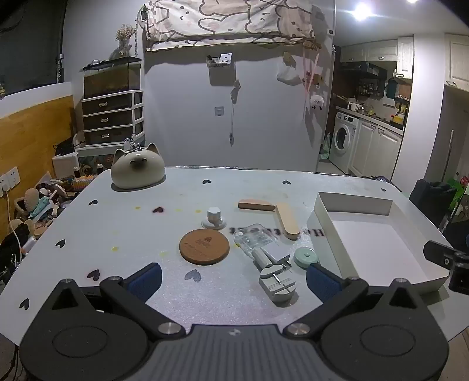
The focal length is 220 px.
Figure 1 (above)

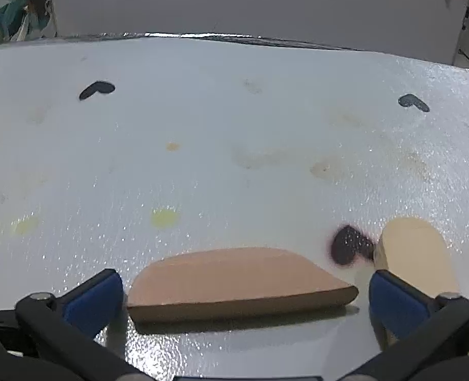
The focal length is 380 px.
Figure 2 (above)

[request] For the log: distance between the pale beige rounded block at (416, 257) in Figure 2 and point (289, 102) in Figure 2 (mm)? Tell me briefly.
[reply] Approximately 157 mm.
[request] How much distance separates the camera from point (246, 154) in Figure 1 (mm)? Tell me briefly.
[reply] Close to 1338 mm.
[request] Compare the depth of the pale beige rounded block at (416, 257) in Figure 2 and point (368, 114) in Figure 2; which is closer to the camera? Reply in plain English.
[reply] The pale beige rounded block at (416, 257) in Figure 2, it seems.
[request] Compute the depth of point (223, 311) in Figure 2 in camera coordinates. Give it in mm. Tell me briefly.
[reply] 139 mm.
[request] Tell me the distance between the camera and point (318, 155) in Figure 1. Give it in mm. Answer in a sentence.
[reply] I'd say 1353 mm.
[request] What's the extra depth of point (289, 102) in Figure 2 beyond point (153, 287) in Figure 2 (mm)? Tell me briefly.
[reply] Around 135 mm, I think.
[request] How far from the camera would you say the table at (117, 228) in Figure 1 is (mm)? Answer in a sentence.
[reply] I'd estimate 453 mm.
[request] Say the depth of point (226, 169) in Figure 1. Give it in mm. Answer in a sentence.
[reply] Point (226, 169) in Figure 1 sits about 758 mm away.
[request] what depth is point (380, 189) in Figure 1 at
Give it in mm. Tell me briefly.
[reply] Estimated at 717 mm.
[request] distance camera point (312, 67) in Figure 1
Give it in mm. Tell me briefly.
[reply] 1016 mm or so.
